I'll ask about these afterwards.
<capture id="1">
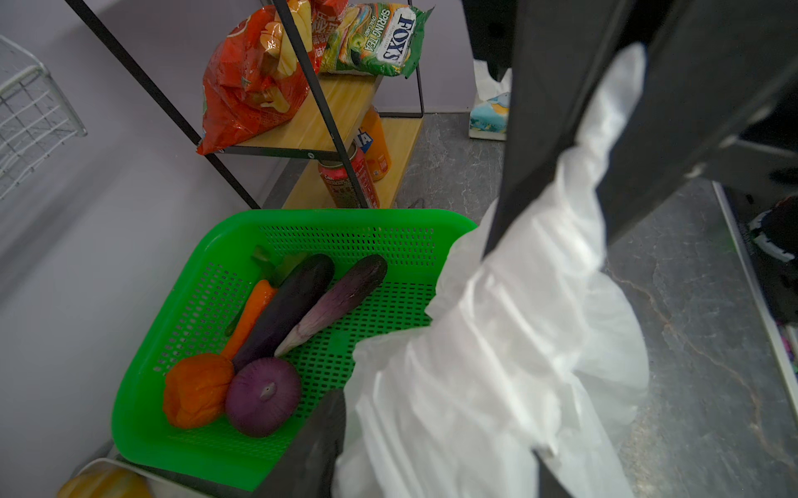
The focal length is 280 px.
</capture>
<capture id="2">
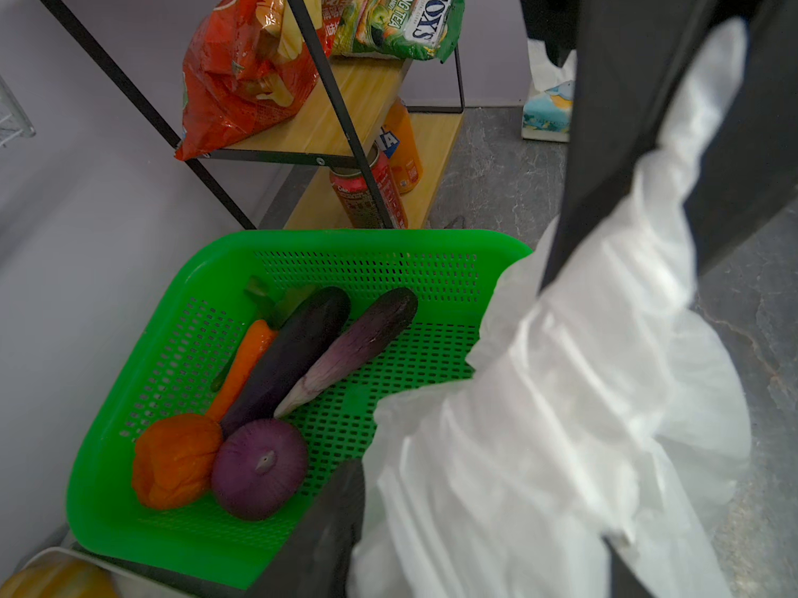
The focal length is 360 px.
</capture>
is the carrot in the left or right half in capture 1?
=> left
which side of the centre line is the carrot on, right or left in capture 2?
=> left
